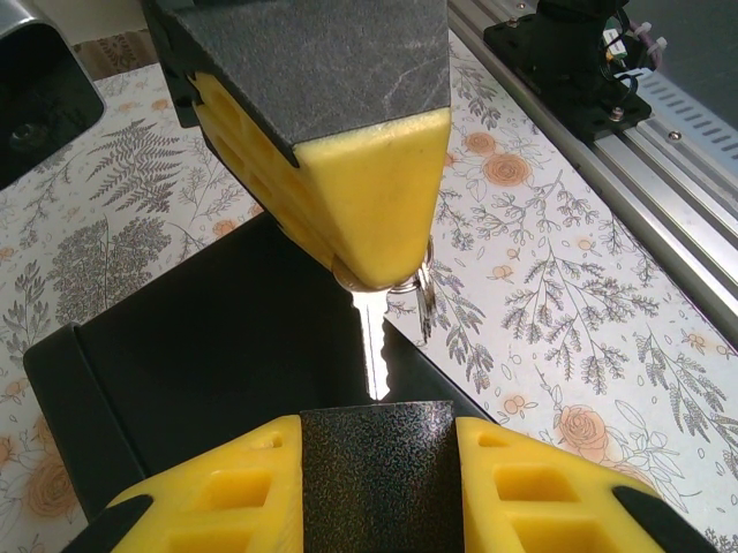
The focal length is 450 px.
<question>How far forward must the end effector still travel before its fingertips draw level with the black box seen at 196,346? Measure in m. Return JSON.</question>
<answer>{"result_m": 0.031}</answer>
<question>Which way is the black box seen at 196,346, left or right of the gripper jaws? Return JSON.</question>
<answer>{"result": "left"}</answer>
